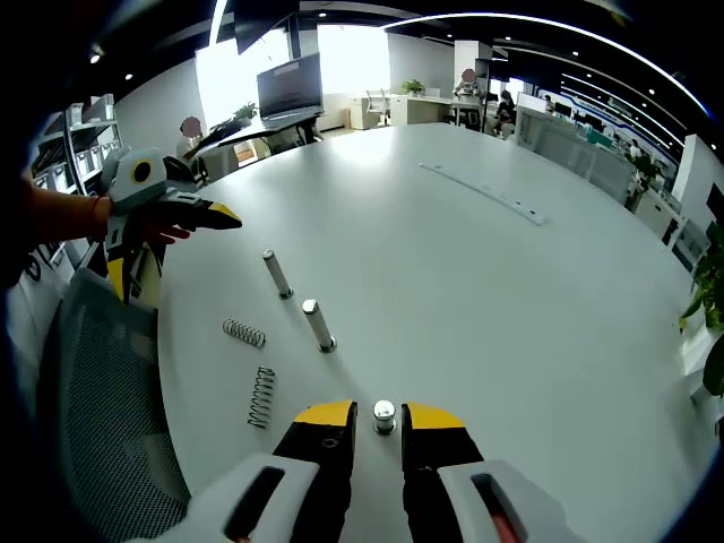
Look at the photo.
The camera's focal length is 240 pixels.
Question: Which one is deeper in the image, the surface at (376, 412) or the surface at (419, 189)? Return JSON.
Answer: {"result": "surface at (419, 189)"}

Question: I want to know how far the surface at (229, 266) is from the surface at (207, 278). I need it in cm. Return JSON.
Answer: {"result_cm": 3.7}

Question: What's the spatial distance between the end pin at (385, 415) and the surface at (482, 162)? I need it in cm. Return JSON.
Answer: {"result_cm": 63.7}

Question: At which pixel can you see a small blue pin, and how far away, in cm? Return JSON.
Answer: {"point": null, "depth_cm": null}

